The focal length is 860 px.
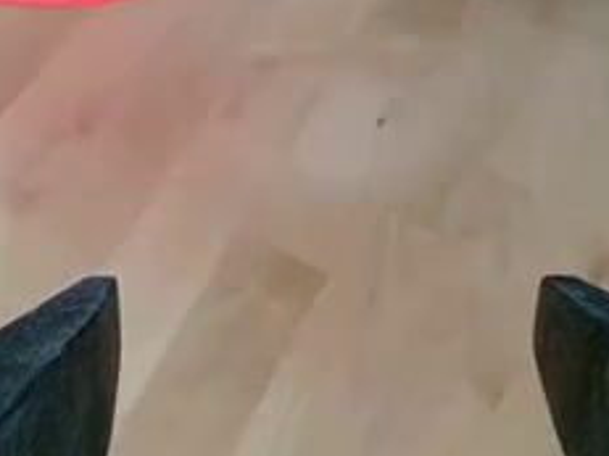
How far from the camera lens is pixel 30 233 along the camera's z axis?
40.3 centimetres

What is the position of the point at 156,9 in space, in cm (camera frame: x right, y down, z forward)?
(-8.4, -12.4, 47.6)

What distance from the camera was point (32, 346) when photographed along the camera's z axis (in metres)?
0.083

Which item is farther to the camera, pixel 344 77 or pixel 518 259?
pixel 344 77

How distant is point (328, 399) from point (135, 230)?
0.397ft

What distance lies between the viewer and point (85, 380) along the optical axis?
0.089 meters

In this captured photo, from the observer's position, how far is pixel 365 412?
376mm

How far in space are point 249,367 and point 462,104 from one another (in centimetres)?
18.6

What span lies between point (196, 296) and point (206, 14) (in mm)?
173

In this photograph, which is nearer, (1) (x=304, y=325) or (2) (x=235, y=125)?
(1) (x=304, y=325)

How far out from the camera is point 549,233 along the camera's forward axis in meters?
0.427

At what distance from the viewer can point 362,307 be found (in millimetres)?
399

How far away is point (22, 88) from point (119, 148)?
66 mm

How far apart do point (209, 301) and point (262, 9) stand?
18.2 centimetres

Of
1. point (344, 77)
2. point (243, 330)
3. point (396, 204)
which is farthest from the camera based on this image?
point (344, 77)

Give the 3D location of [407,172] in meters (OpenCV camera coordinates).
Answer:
(0.052, -0.029, 0.437)

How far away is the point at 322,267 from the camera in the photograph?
40.7cm

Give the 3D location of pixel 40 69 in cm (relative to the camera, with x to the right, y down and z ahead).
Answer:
(-14.2, -8.5, 44.9)

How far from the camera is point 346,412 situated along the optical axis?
0.376 m

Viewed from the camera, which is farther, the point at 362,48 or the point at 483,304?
the point at 362,48

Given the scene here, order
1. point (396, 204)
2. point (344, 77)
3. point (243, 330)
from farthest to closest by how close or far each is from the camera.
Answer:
1. point (344, 77)
2. point (396, 204)
3. point (243, 330)

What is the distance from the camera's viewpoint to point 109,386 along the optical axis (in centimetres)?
9.9

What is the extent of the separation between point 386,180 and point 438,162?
0.030 metres
